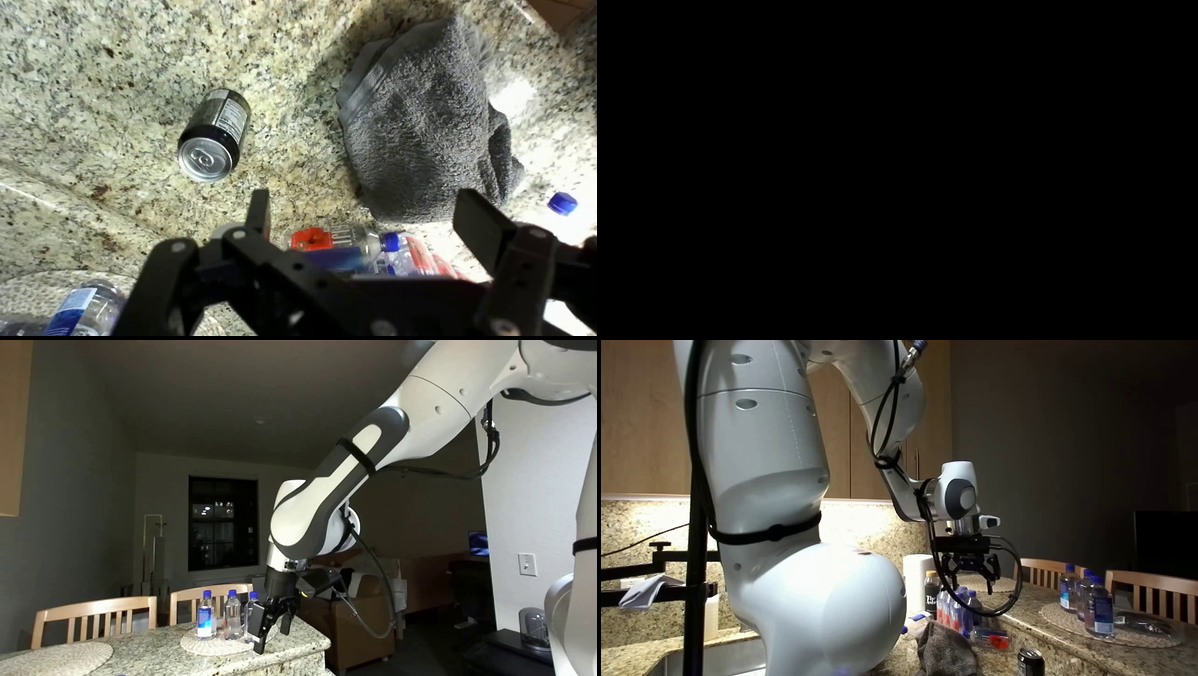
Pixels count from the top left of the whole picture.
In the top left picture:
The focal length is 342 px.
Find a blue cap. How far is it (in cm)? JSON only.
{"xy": [561, 203], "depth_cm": 49.0}
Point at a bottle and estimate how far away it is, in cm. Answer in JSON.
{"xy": [326, 244], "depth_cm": 51.0}
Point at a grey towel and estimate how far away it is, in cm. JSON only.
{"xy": [419, 126], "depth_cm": 37.2}
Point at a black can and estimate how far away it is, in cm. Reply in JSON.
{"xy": [212, 135], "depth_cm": 33.8}
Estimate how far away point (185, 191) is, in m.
0.525
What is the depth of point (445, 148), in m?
0.369
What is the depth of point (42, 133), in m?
0.458
